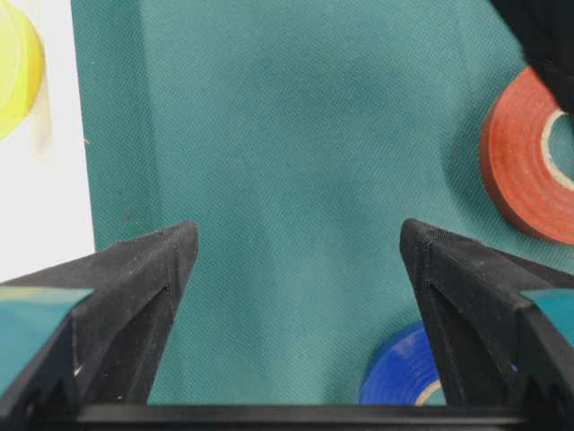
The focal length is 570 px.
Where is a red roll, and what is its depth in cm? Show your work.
Position in the image: (529, 189)
Opposite edges: (513, 81), (535, 235)
Size in pixels = sqrt((535 - 513)^2 + (235 - 81)^2) = 156 px
True size: about 5.8 cm
Depth = focal length * true size / size in pixels = 570 * 5.8 / 156 = 21.2 cm
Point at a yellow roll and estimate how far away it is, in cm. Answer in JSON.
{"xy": [21, 48], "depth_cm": 23.1}
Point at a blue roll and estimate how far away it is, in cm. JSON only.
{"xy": [404, 374], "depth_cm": 21.0}
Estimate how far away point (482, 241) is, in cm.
22.7
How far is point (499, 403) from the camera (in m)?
0.116
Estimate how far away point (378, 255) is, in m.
0.231
